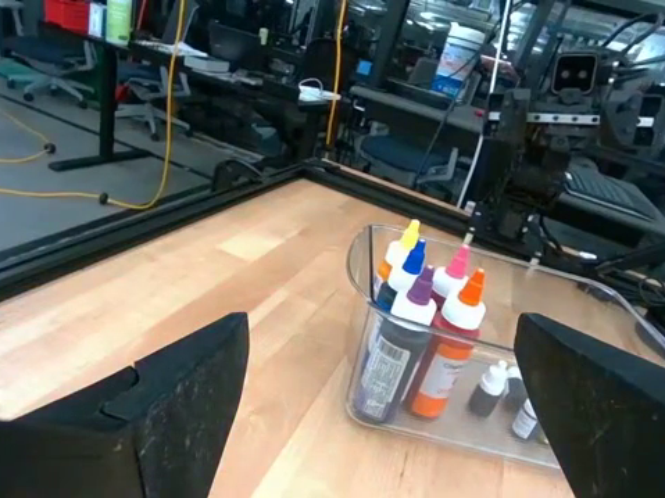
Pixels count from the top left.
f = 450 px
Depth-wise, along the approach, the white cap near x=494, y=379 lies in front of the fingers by 22.5 cm.
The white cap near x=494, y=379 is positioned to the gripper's right.
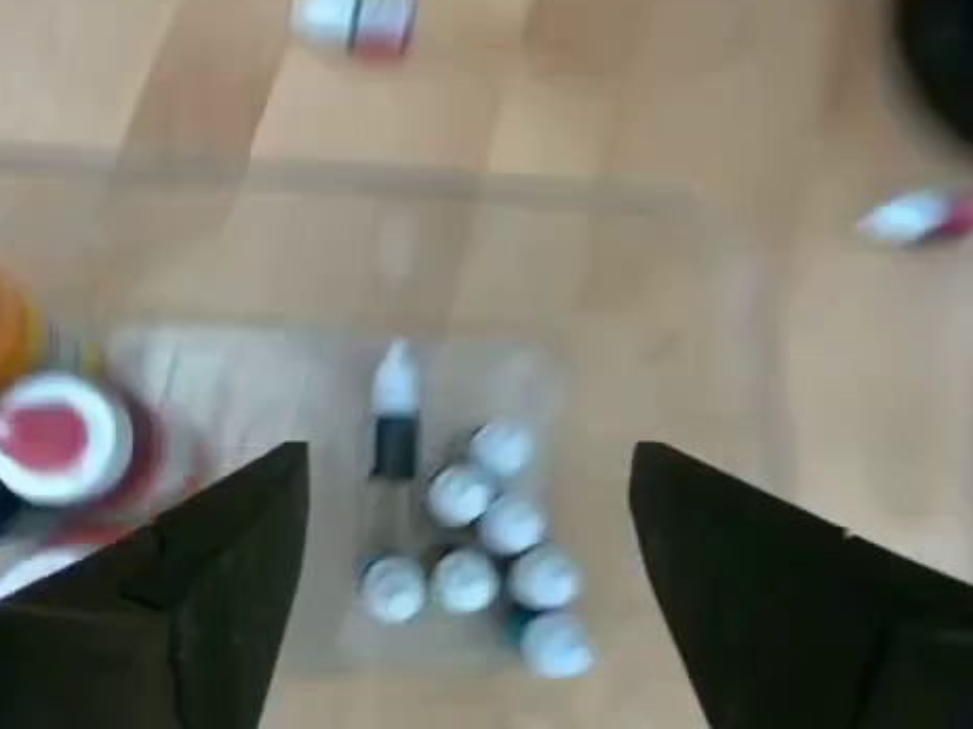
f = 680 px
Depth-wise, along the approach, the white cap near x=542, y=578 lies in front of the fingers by 8.1 cm.
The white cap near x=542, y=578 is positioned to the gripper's right.
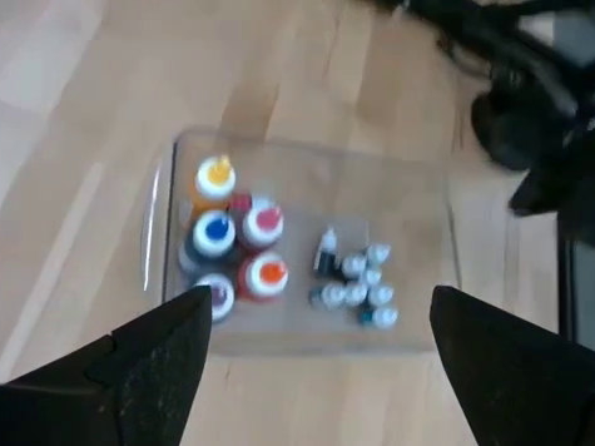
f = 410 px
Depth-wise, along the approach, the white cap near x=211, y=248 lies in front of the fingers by 16.7 cm.
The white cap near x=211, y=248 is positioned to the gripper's left.
